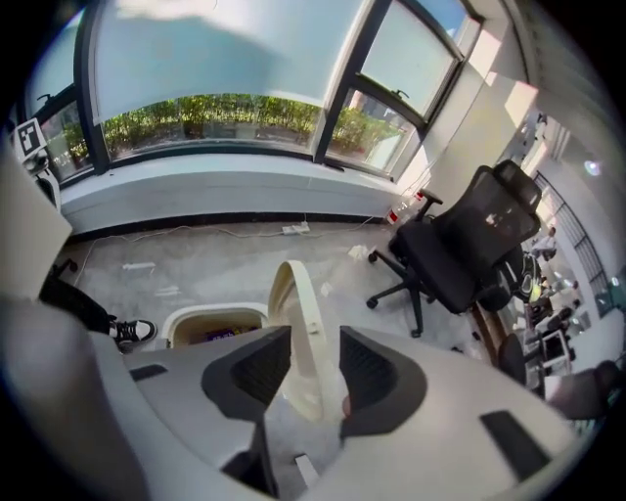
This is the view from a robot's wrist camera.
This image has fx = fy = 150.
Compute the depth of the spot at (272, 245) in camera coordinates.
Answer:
approximately 916 mm
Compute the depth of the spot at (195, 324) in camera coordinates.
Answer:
approximately 276 mm
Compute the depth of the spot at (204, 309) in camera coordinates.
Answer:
approximately 273 mm
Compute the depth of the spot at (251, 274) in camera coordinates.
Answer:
approximately 763 mm
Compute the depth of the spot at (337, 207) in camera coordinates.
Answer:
approximately 1116 mm
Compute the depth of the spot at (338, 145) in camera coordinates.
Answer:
approximately 1073 mm
